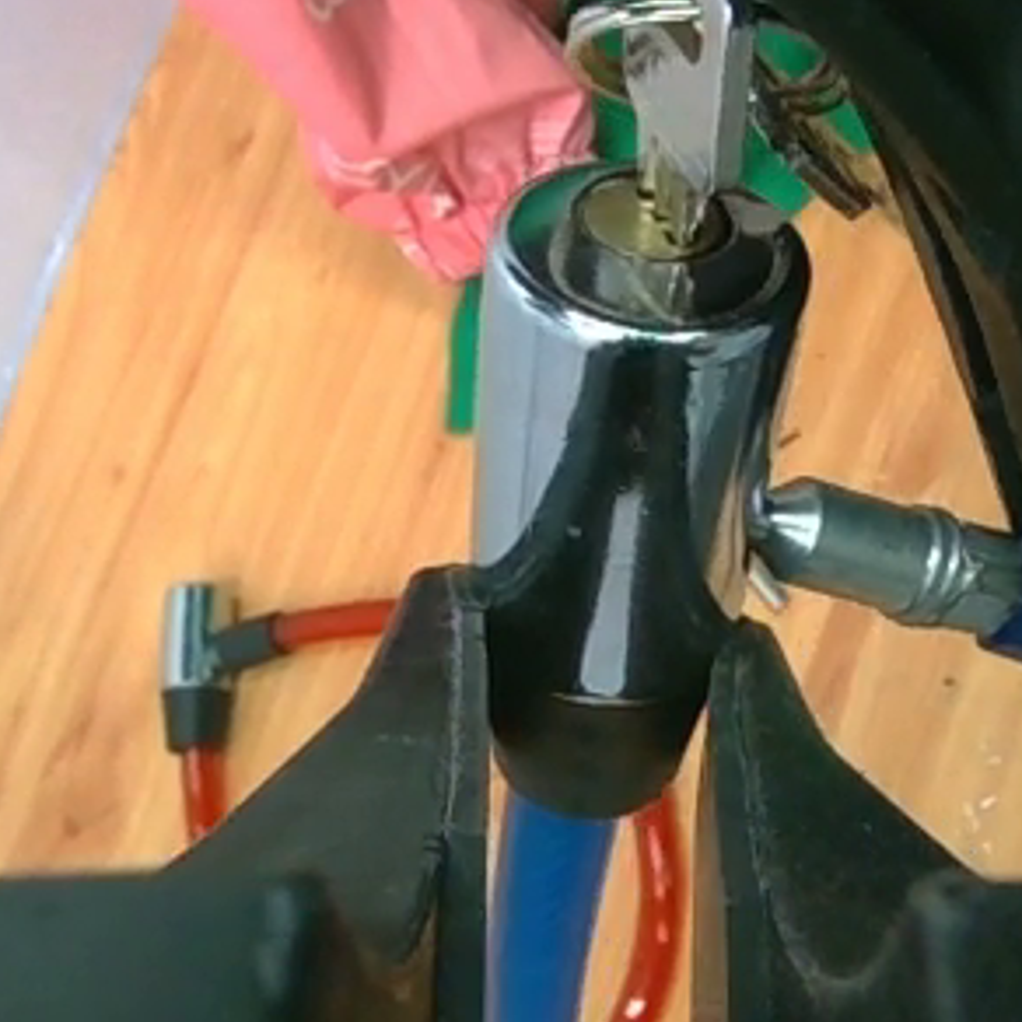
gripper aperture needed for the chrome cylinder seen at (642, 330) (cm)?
Probably around 2.2 centimetres.

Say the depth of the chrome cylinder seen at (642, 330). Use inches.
Somewhere near 4.2 inches.

